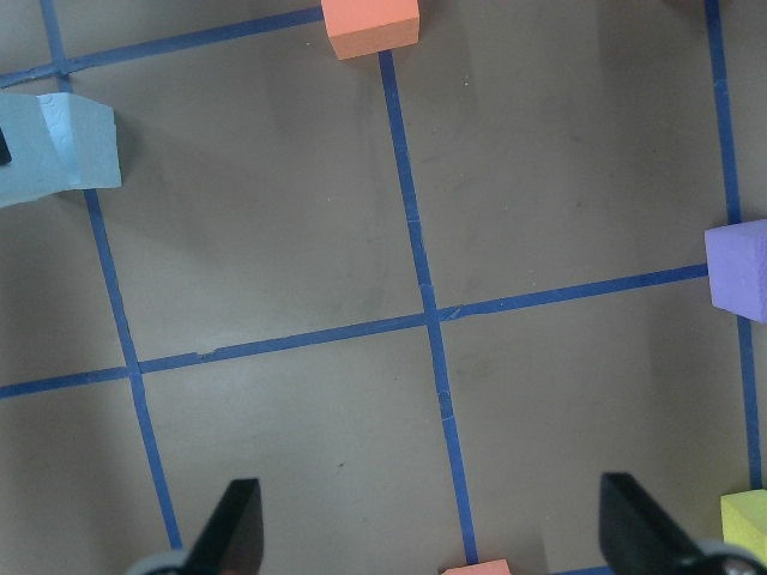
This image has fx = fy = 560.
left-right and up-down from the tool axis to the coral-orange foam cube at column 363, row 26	Left: 2.7 centimetres; up: 20.0 centimetres.
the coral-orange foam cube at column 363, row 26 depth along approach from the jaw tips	21.4 centimetres.
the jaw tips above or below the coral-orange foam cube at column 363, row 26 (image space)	Below.
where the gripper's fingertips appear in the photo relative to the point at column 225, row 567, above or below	Above.
